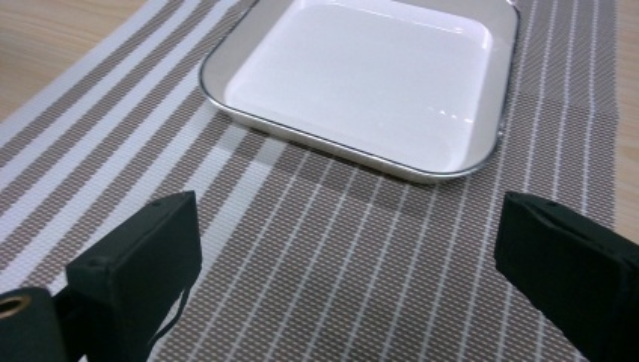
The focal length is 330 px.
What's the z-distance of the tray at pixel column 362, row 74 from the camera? 19.1 cm
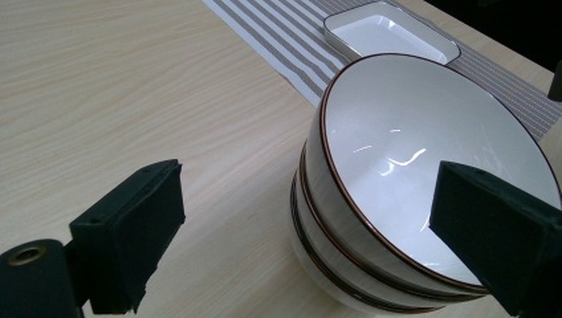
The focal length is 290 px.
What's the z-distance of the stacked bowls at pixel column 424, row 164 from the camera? 17.3 cm
